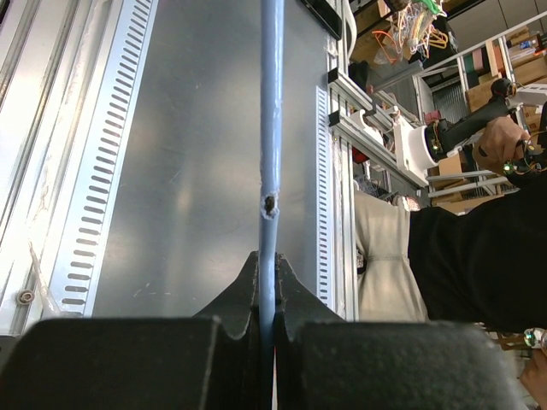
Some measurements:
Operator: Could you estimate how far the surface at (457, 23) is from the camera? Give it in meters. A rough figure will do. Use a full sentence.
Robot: Measured from the camera, the surface at (457, 23) is 4.23 meters away.
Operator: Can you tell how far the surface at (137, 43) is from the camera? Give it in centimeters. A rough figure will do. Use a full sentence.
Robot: The camera sees the surface at (137, 43) at a depth of 40 centimeters.
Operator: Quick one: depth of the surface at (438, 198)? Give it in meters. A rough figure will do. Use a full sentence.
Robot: Seen from the camera, the surface at (438, 198) lies at a depth of 3.36 meters.
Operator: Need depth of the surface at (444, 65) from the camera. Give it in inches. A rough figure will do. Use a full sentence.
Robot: Looking through the camera, the surface at (444, 65) is about 154 inches away.
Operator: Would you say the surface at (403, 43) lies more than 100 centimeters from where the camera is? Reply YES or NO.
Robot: YES
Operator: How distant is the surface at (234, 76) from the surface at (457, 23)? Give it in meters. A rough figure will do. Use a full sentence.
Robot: Measured in 3D, the distance from the surface at (457, 23) to the surface at (234, 76) is 4.94 meters.
